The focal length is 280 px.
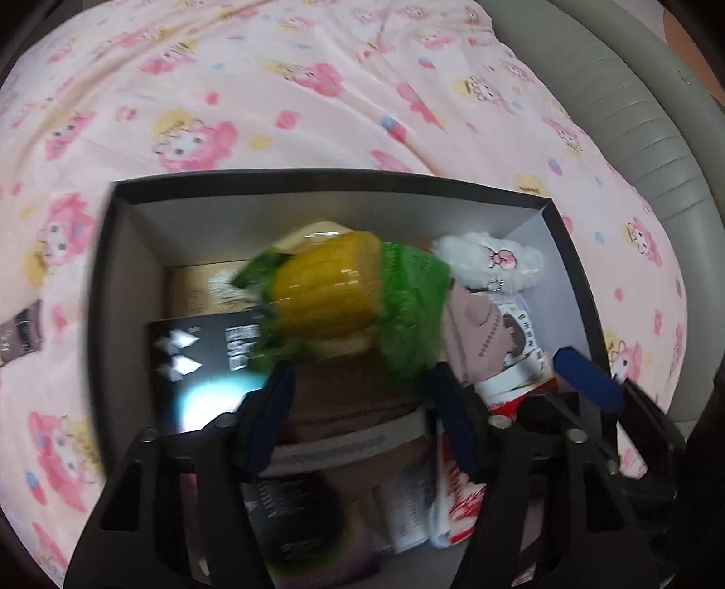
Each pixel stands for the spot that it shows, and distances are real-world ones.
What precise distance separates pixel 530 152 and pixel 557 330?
0.251 meters

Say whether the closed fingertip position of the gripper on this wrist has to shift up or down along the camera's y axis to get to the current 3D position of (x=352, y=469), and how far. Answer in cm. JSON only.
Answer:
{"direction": "down", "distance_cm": 5.6}

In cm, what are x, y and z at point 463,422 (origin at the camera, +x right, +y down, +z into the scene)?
(3.2, 3.9, 7.5)

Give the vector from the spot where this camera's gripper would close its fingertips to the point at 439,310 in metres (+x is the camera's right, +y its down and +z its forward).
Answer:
(0.039, -0.028, 0.004)

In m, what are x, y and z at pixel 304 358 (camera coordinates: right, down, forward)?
(-0.027, 0.030, 0.131)

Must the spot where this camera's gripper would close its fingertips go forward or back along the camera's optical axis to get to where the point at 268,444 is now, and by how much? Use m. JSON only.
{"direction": "back", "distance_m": 0.056}

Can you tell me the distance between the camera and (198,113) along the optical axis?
195 millimetres

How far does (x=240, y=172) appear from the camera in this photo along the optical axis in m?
0.106

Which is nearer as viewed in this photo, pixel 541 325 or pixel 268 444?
pixel 268 444

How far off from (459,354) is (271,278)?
115mm

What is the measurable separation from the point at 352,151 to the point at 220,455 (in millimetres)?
251

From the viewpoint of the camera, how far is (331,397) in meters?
0.134

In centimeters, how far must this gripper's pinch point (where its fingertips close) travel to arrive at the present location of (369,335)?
1.8

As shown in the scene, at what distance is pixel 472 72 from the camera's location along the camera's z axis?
12.13 inches

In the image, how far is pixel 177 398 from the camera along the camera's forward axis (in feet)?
0.384

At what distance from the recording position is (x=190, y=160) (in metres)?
0.184

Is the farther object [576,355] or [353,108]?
[353,108]

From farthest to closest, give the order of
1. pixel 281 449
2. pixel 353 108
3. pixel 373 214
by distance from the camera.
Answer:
pixel 353 108, pixel 373 214, pixel 281 449

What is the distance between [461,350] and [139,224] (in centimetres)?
19.3

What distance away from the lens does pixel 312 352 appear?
129mm

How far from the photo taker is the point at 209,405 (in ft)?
0.400

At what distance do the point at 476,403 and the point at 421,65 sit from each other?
17.51 inches

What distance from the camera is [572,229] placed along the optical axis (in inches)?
10.21

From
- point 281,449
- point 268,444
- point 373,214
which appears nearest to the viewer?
point 268,444

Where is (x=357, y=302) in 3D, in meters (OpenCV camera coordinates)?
(-0.001, 0.003, 0.115)

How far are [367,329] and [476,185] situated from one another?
0.361 ft
